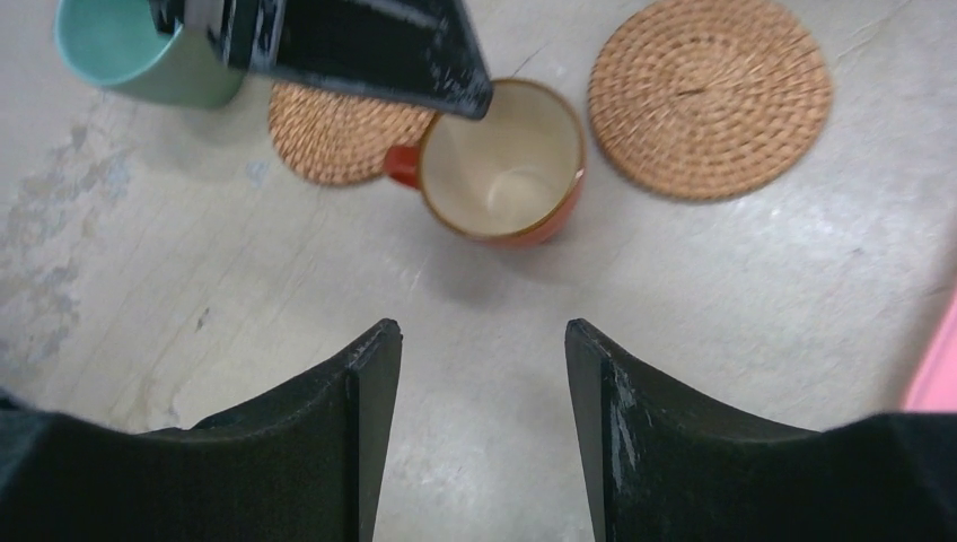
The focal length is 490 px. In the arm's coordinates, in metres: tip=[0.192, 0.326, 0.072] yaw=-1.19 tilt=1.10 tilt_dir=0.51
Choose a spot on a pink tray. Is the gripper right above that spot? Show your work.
Pink tray: at (931, 392)
Spot straight below the gripper: (525, 343)
Error right in the image: about 0.147 m
Error up in the image: about -0.021 m
Image right, in the arm's axes = (cos(yaw), sin(yaw)) = (cos(-1.19), sin(-1.19)) = (0.372, -0.928)
Image up, in the arm's axes = (-sin(yaw), cos(yaw)) = (0.928, 0.372)
Move = error right * image right + error up * image up = 0.147 * (0.372, -0.928) + (-0.021) * (0.928, 0.372) = (0.035, -0.144) m
Target = tip + move = (0.192, 0.326) + (0.035, -0.144) = (0.227, 0.182) m
Length of the move = sqrt(0.035^2 + (-0.144)^2) = 0.148 m
Lined up (within 0.02 m)? 0.148 >= 0.02, so no
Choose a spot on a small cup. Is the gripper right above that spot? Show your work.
Small cup: at (493, 169)
Spot straight below the gripper: (525, 343)
Error right in the image: about -0.011 m
Error up in the image: about 0.078 m
Image right, in the arm's axes = (cos(yaw), sin(yaw)) = (cos(-1.19), sin(-1.19)) = (0.372, -0.928)
Image up, in the arm's axes = (-sin(yaw), cos(yaw)) = (0.928, 0.372)
Move = error right * image right + error up * image up = -0.011 * (0.372, -0.928) + 0.078 * (0.928, 0.372) = (0.068, 0.039) m
Target = tip + move = (0.192, 0.326) + (0.068, 0.039) = (0.260, 0.365) m
Length of the move = sqrt(0.068^2 + 0.039^2) = 0.078 m
Lined up (within 0.02 m)? 0.078 >= 0.02, so no
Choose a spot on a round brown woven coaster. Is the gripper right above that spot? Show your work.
Round brown woven coaster: at (709, 89)
Spot straight below the gripper: (525, 343)
Error right in the image: about 0.084 m
Error up in the image: about 0.108 m
Image right, in the arm's axes = (cos(yaw), sin(yaw)) = (cos(-1.19), sin(-1.19)) = (0.372, -0.928)
Image up, in the arm's axes = (-sin(yaw), cos(yaw)) = (0.928, 0.372)
Move = error right * image right + error up * image up = 0.084 * (0.372, -0.928) + 0.108 * (0.928, 0.372) = (0.131, -0.038) m
Target = tip + move = (0.192, 0.326) + (0.131, -0.038) = (0.323, 0.288) m
Length of the move = sqrt(0.131^2 + (-0.038)^2) = 0.136 m
Lined up (within 0.02 m)? 0.136 >= 0.02, so no
